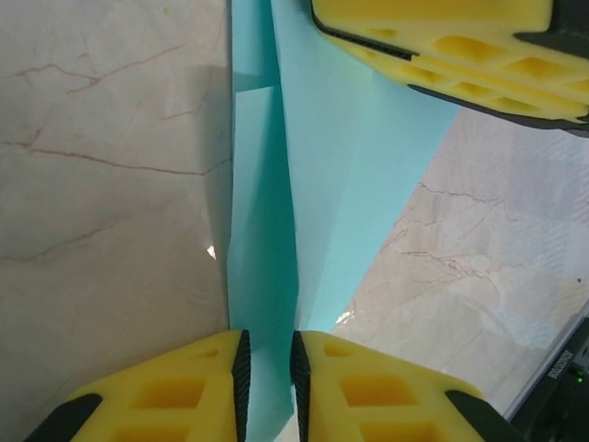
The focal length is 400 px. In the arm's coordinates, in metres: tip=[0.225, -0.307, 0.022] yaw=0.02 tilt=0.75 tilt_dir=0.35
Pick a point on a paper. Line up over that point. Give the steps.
Paper: pixel (362, 136)
Going straight down, the gripper lands at: (259, 343)
Gap right in the picture ~ 0.034 m
Gap up in the picture ~ 0.048 m
Picture right, in the arm's axes = (cos(yaw), sin(yaw)) = (cos(0.02), sin(0.02)) = (1.000, 0.020)
Picture up, in the arm's axes = (-sin(yaw), cos(yaw)) = (-0.020, 1.000)
Move = gap right * picture right + gap up * picture up = 0.034 * (1.000, 0.020) + 0.048 * (-0.020, 1.000) = (0.033, 0.049) m
New position = tip + move = (0.225, -0.307) + (0.033, 0.049) = (0.258, -0.258) m
Length of the move = sqrt(0.033**2 + 0.049**2) = 0.059 m
Lined up before moving (within 0.02 m)? 0.059 >= 0.02, so no
